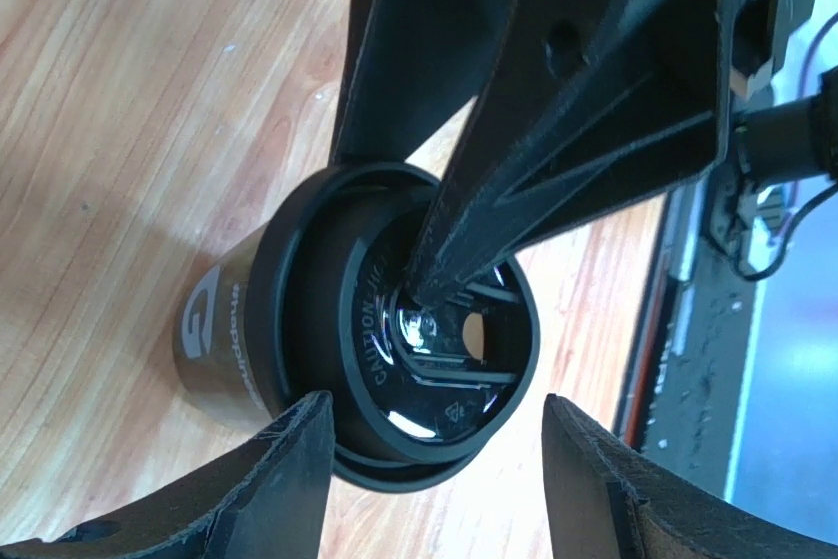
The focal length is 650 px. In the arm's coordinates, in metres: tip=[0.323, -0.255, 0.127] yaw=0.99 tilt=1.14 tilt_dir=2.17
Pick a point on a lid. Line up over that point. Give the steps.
Lid: pixel (454, 342)
Where the gripper would land: (409, 415)
Offset right in the picture ≈ 0.017 m
Offset up in the picture ≈ 0.020 m
Picture right, in the arm's axes = (cos(yaw), sin(yaw)) = (cos(0.99), sin(0.99)) = (0.549, 0.836)
Picture up, in the arm's axes = (-sin(yaw), cos(yaw)) = (-0.836, 0.549)
Move = offset right * picture right + offset up * picture up = 0.017 * (0.549, 0.836) + 0.020 * (-0.836, 0.549) = (-0.007, 0.025) m
Goal = tip + move = (0.323, -0.255) + (-0.007, 0.025) = (0.316, -0.230) m
Distance to move = sqrt((-0.007)^2 + 0.025^2) = 0.026 m
Lined up already (within 0.02 m)? 0.026 >= 0.02, so no
